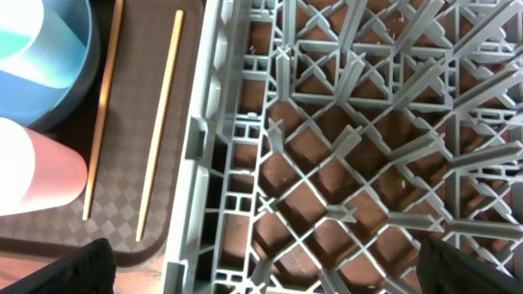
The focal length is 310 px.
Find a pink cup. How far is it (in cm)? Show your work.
Position in the image: (18, 171)
Endpoints: (20, 125), (20, 213)
Span in the image = 213 - 125 = 88 px
Physical span ≈ 6.8 cm
Depth = focal length × physical span / span in the image = 310 × 6.8 / 88 = 24.0 cm
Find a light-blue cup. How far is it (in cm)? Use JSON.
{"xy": [14, 37], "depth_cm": 28.2}
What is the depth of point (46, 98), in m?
0.329
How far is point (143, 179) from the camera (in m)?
0.304
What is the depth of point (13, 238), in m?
0.306
